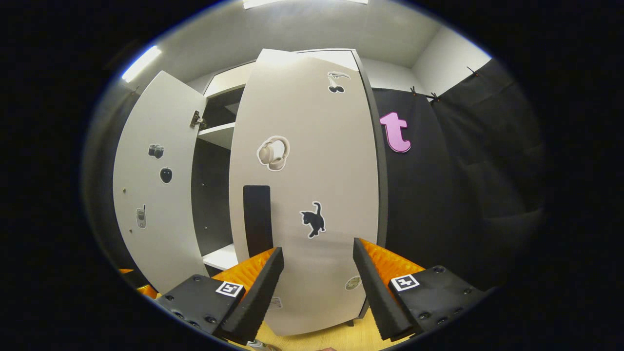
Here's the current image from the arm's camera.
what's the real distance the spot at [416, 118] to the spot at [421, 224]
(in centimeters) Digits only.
75.5
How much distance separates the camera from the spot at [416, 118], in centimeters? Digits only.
78.4
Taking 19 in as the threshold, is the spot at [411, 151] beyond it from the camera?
Yep
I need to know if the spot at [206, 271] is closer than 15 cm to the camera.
Nope
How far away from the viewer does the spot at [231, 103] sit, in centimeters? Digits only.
46.0
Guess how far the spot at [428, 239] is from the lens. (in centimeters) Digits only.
70.2
